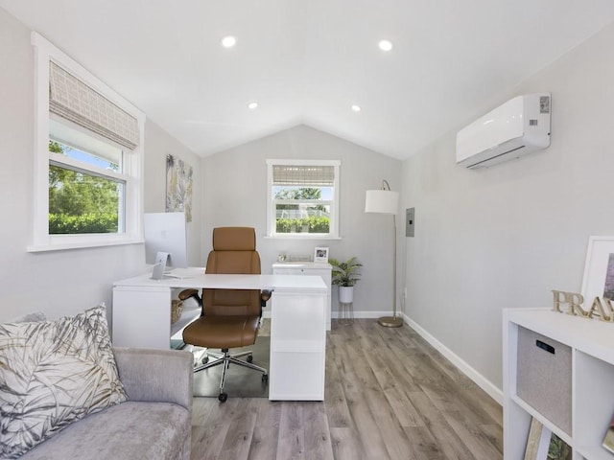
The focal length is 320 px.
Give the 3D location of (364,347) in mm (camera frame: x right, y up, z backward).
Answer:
(602, -1238, -3408)

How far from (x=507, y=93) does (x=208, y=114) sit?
2.62 m

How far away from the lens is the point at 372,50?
7.65ft

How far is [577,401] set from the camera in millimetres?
1165

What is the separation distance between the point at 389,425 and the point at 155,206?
8.53 ft

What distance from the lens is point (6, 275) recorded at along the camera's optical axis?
1.52m

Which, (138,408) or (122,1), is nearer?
(138,408)

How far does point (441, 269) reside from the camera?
3285mm

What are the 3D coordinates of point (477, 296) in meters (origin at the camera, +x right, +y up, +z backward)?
(1.38, -0.54, -2.62)

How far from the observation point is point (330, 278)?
4117 millimetres

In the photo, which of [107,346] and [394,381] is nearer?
[107,346]

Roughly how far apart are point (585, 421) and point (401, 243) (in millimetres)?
3373

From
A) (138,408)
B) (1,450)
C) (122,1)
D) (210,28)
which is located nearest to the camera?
(1,450)

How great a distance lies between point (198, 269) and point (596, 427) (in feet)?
9.47

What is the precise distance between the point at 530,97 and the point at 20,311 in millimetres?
2943

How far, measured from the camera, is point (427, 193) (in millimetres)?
3686

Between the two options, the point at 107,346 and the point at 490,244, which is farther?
the point at 490,244

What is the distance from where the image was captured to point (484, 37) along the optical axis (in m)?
1.88

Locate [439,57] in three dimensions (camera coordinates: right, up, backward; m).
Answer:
(0.89, 1.17, -2.18)

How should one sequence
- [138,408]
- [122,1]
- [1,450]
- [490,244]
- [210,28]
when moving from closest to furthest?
[1,450] → [138,408] → [122,1] → [210,28] → [490,244]

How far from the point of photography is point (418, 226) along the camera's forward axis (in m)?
3.93

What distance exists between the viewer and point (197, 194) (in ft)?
14.3

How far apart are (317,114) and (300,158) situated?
764 millimetres
